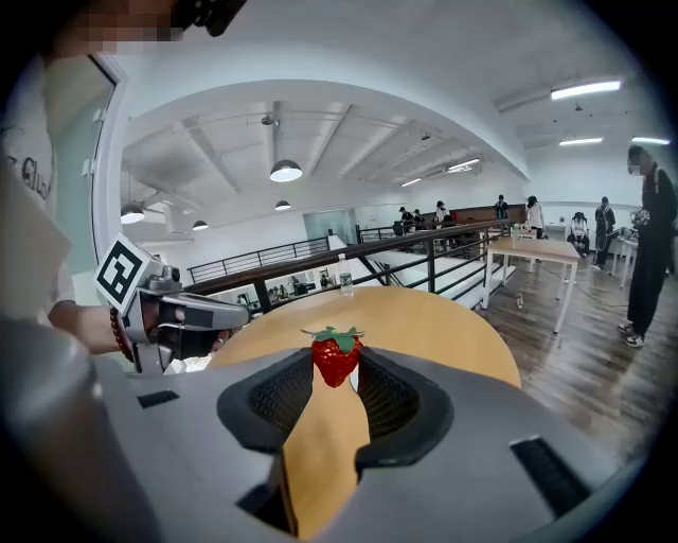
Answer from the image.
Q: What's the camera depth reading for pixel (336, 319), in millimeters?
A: 644 millimetres
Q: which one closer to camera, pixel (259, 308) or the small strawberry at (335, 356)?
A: the small strawberry at (335, 356)
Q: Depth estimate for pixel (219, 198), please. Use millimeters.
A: 5005 millimetres
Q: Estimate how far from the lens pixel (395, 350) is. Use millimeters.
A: 420 millimetres
